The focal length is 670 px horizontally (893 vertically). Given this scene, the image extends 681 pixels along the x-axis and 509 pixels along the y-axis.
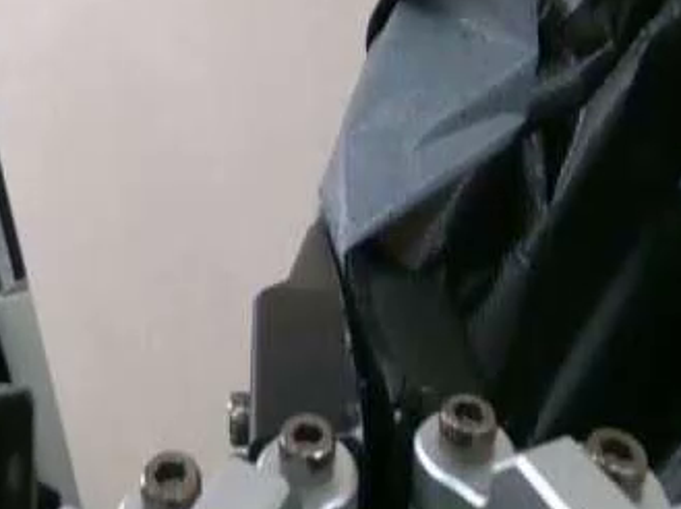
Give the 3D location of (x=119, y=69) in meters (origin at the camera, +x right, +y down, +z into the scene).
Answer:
(-0.188, -0.117, 0.552)

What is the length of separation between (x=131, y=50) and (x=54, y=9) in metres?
0.103

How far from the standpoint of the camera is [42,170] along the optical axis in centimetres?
64.0

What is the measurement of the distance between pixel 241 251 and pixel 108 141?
159 mm

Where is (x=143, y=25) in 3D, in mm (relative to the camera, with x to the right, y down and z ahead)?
(-159, -138, 527)

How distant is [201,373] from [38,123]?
10.00 inches

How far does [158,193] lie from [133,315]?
0.333ft

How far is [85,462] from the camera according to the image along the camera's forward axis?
2.290 feet

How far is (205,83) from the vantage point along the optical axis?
0.503 metres

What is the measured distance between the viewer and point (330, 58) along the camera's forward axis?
443 millimetres

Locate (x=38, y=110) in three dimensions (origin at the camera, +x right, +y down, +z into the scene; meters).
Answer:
(-0.295, -0.105, 0.626)

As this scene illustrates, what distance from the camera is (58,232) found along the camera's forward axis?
25.42 inches

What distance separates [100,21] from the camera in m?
0.553

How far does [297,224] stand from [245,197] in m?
0.048

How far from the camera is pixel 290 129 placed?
470 mm

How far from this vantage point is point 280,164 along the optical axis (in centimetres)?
48.1

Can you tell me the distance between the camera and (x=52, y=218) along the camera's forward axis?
64.7cm
